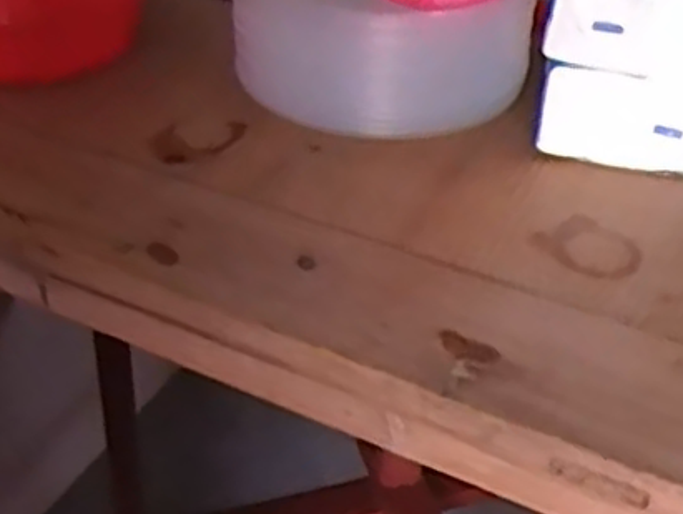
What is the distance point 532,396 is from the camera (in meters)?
0.393

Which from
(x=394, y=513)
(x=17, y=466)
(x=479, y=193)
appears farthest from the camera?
(x=17, y=466)

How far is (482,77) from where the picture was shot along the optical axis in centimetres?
56.6

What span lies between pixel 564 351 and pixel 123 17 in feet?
1.259

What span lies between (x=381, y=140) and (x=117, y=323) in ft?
0.592

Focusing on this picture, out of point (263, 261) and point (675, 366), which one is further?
point (263, 261)

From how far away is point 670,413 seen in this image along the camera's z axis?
39.3cm

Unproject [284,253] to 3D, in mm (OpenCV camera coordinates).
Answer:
(-27, -2, 467)

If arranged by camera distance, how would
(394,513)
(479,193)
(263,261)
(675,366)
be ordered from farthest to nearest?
(394,513), (479,193), (263,261), (675,366)

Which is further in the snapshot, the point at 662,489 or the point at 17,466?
the point at 17,466

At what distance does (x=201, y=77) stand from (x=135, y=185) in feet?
0.404

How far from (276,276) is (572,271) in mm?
137

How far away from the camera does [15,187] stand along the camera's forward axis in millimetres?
508

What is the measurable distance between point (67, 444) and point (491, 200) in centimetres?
99.9

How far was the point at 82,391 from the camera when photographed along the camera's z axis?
1331 millimetres

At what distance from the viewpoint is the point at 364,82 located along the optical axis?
1.796 feet

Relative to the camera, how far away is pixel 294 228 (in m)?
0.484

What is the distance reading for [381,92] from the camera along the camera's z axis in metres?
0.551

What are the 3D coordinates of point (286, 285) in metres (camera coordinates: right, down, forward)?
(-0.025, 0.013, 0.455)

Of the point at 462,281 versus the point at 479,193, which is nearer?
the point at 462,281

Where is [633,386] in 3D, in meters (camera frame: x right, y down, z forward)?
(0.115, 0.051, 0.404)

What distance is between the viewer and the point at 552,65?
1.708 ft

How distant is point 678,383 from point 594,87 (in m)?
0.182
